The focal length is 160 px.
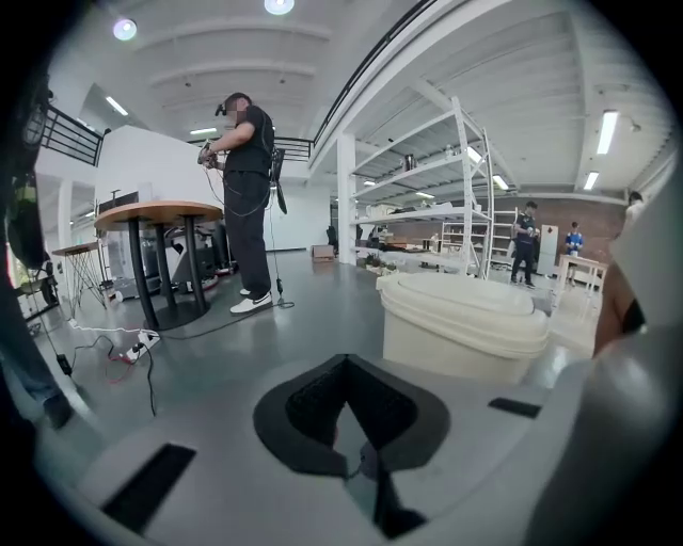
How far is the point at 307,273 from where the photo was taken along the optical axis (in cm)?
225.2

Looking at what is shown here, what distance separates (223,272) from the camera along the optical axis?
6.938 feet

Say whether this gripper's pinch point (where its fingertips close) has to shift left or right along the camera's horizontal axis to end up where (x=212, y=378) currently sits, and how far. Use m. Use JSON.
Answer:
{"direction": "left", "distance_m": 0.527}

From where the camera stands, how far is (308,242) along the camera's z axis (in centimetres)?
591.8

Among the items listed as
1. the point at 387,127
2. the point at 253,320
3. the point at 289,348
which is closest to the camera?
the point at 289,348

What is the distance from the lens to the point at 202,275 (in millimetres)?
1459

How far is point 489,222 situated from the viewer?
3.996 ft

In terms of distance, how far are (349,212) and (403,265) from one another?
1.388 meters

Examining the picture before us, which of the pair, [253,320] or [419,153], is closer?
[253,320]

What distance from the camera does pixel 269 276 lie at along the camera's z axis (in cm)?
114.4

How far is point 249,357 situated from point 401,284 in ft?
2.387

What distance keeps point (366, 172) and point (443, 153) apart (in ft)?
3.983

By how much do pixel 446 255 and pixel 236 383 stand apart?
1.905 metres

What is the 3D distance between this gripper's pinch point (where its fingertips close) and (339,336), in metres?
0.764

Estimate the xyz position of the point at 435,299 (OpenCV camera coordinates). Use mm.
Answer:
(132, 35, 210)

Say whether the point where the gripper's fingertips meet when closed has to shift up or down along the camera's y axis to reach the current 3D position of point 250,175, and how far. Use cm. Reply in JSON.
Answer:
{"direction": "up", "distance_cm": 69.1}

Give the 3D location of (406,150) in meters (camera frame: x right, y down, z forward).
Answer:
(0.755, -1.503, 1.596)

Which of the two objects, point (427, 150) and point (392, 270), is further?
point (392, 270)

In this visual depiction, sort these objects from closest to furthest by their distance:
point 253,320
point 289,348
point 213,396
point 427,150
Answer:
1. point 213,396
2. point 289,348
3. point 253,320
4. point 427,150

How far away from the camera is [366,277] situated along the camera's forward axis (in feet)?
6.523

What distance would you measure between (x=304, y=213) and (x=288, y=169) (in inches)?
68.95

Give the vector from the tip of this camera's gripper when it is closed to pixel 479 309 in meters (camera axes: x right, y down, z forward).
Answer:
(0.162, -0.009, 0.054)

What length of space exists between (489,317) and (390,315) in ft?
0.528

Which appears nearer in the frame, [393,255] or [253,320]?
[253,320]

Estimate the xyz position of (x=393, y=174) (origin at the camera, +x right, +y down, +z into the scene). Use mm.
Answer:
(834, -1693, 2394)

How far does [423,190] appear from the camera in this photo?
1.948 metres

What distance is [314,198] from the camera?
563.5 centimetres
